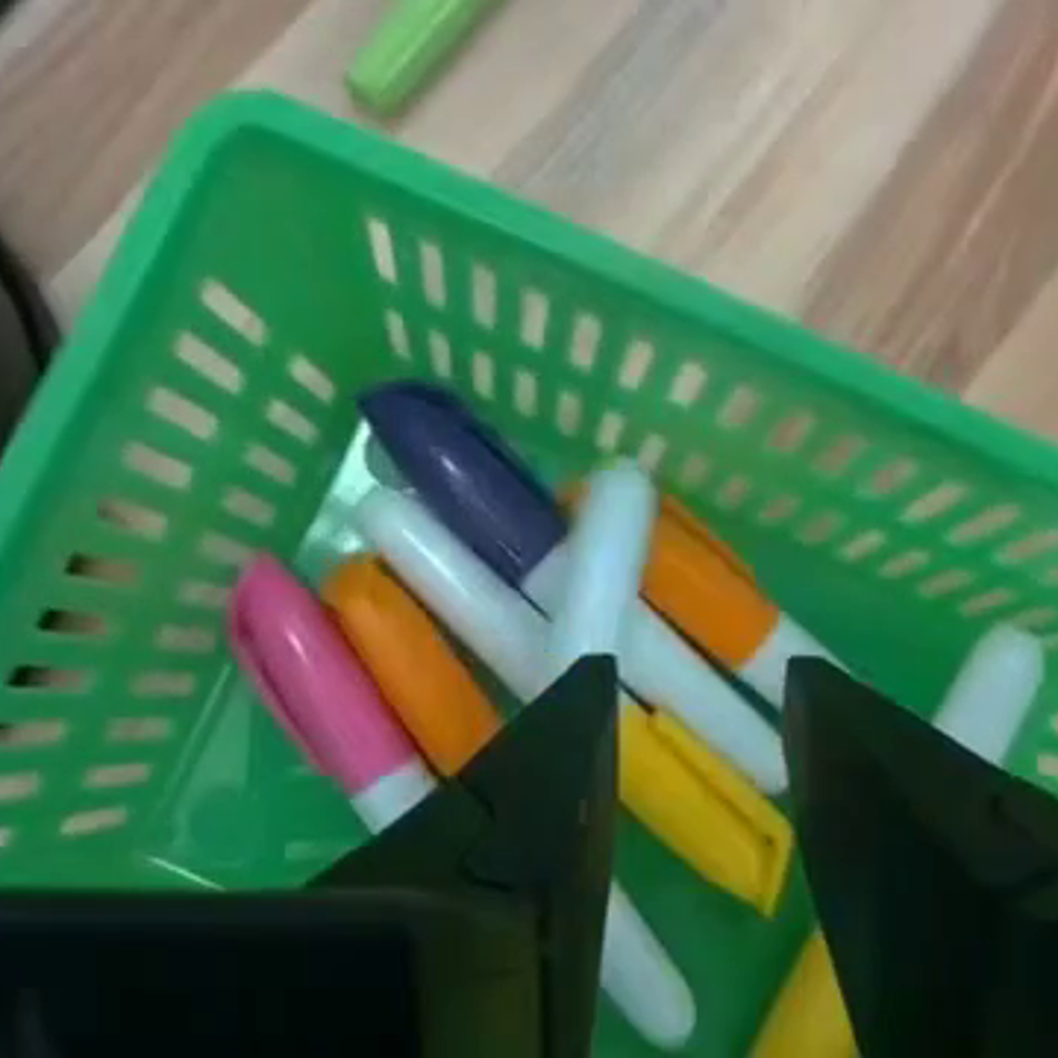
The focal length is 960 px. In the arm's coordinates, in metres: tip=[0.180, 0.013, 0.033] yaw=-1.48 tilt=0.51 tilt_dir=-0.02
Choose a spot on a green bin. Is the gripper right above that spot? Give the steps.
Green bin: at (1056, 592)
Going straight down, the gripper lands at: (676, 702)
Error right in the picture ≈ 0.051 m
Error up in the picture ≈ 0.015 m
Picture right, in the arm's axes = (cos(yaw), sin(yaw)) = (cos(-1.48), sin(-1.48)) = (0.091, -0.996)
Picture up, in the arm's axes = (-sin(yaw), cos(yaw)) = (0.996, 0.091)
Move = error right × picture right + error up × picture up = 0.051 × (0.091, -0.996) + 0.015 × (0.996, 0.091) = (0.020, -0.049) m
New position = tip + move = (0.180, 0.013) + (0.020, -0.049) = (0.200, -0.036) m
Distance to move = √(0.020² + (-0.049)²) = 0.053 m
Lined up (within 0.02 m)? 0.053 ≥ 0.02, so no
